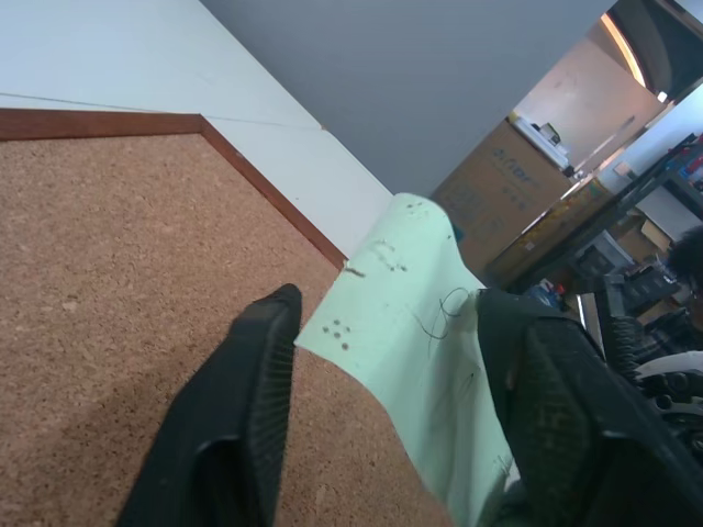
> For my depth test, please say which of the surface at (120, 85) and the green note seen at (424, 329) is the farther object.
The surface at (120, 85).
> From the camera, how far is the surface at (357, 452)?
18.5 centimeters.
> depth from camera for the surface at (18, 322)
12.9 centimeters.
